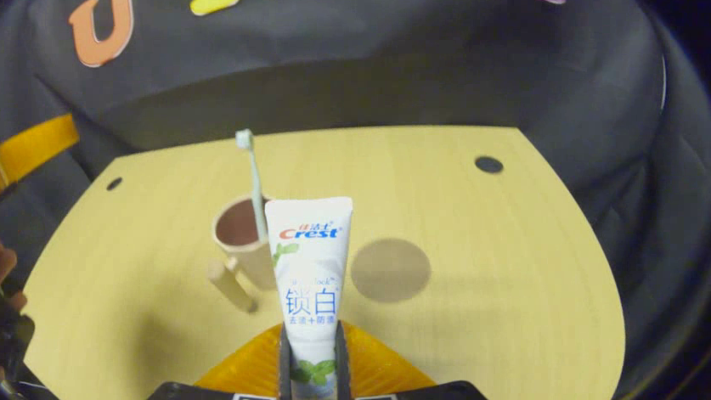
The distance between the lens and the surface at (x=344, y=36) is 41.0 cm.
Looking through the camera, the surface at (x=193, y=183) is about 42.3 cm away.
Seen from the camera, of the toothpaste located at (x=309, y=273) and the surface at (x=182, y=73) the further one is the surface at (x=182, y=73).
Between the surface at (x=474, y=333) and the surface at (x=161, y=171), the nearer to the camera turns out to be the surface at (x=474, y=333).
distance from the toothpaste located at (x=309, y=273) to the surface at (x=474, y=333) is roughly 21.1 cm
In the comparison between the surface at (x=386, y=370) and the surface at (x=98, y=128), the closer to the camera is the surface at (x=386, y=370).
